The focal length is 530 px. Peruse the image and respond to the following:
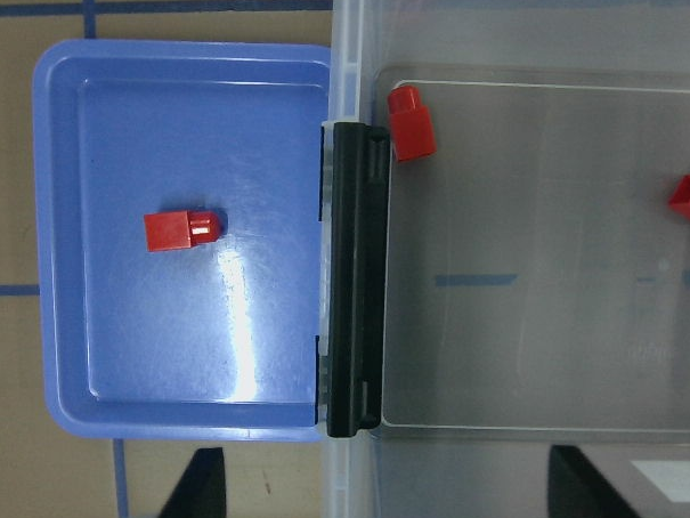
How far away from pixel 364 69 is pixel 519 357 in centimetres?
30.3

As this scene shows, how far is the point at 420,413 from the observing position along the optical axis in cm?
48.2

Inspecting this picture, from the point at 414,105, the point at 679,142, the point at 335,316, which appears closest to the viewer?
the point at 335,316

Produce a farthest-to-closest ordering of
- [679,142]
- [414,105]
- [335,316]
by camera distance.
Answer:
1. [679,142]
2. [414,105]
3. [335,316]

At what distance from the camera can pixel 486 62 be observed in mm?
447

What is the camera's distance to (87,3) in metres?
0.452

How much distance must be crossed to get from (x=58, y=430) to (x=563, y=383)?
0.467 m

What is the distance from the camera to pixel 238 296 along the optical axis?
475mm

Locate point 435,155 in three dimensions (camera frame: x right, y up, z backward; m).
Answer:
(0.078, 0.090, -0.457)

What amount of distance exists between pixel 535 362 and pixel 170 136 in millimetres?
382

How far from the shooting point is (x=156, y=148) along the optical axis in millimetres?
462

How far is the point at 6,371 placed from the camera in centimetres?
48.5

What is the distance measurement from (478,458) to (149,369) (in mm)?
313

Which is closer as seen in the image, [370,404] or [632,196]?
[370,404]

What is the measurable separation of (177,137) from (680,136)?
437 millimetres

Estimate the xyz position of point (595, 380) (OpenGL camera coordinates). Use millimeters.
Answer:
(228, -111, -477)

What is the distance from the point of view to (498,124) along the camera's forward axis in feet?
1.489

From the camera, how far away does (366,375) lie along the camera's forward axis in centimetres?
30.7

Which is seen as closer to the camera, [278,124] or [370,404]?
[370,404]

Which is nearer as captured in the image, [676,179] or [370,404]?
[370,404]

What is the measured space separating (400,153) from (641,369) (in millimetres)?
295

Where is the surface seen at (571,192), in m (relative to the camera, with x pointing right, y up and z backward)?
(0.199, 0.058, -0.460)

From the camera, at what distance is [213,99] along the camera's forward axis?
458 millimetres
